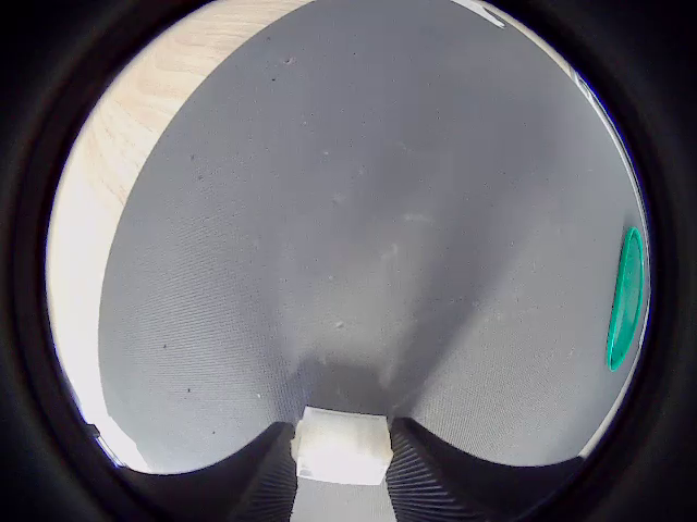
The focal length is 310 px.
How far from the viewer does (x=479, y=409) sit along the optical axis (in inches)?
3.23

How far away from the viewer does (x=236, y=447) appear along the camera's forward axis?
0.275 ft

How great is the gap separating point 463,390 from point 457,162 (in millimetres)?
66

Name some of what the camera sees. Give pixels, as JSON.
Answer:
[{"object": "terminal", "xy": [342, 449]}]

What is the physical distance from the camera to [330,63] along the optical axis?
6.7 cm

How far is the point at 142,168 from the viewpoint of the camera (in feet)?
0.231

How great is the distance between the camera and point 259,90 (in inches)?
2.69

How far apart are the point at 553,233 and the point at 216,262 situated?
0.100 meters

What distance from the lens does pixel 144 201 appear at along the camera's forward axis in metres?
0.072

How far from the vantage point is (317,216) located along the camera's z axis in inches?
2.90

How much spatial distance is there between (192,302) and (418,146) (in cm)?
7.5

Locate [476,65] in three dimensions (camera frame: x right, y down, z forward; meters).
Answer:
(0.042, -0.069, 0.067)

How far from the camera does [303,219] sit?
0.242 ft

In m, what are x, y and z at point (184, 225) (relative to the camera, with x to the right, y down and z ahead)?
(-0.047, -0.012, 0.073)

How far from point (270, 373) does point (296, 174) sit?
0.054 meters
